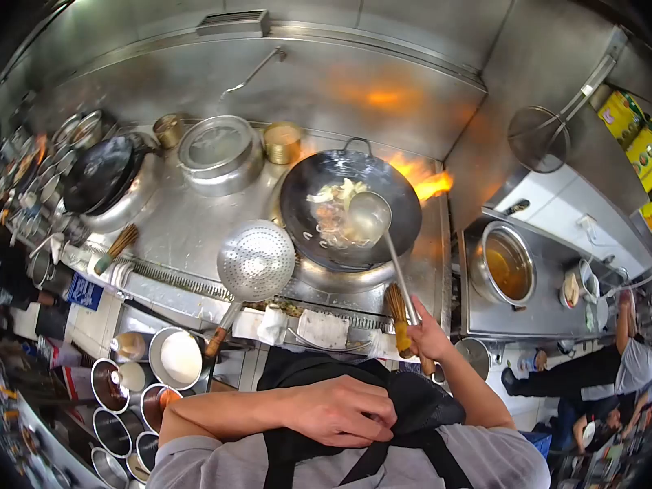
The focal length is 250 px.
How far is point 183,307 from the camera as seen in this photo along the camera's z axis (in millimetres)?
700

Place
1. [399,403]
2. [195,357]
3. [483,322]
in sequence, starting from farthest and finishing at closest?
[483,322], [195,357], [399,403]

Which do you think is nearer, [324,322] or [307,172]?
[324,322]

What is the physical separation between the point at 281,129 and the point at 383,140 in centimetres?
48.5

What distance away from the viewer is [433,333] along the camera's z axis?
0.458m

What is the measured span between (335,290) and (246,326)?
309mm

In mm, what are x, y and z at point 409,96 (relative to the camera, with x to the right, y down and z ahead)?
(342, -614, 863)

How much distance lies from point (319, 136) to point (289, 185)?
1.521 feet

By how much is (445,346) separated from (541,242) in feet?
3.445

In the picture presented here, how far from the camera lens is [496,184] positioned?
685mm

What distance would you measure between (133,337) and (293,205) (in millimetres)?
622

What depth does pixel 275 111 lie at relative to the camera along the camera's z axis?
39.23 inches

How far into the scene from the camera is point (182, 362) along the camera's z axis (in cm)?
55.1

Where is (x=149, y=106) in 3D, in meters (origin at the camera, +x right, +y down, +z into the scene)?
(-0.920, -0.721, 0.911)

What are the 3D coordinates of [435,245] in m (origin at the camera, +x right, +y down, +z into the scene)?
(0.443, 0.004, 0.944)

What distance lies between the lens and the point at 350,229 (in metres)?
0.781

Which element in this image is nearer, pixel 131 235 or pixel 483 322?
pixel 483 322

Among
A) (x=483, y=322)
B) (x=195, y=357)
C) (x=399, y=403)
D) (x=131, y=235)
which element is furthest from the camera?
(x=131, y=235)

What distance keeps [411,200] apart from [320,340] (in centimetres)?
52.5

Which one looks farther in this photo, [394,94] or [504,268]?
[394,94]

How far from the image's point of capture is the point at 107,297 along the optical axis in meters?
1.403

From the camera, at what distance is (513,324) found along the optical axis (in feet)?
2.336

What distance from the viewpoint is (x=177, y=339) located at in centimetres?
57.3
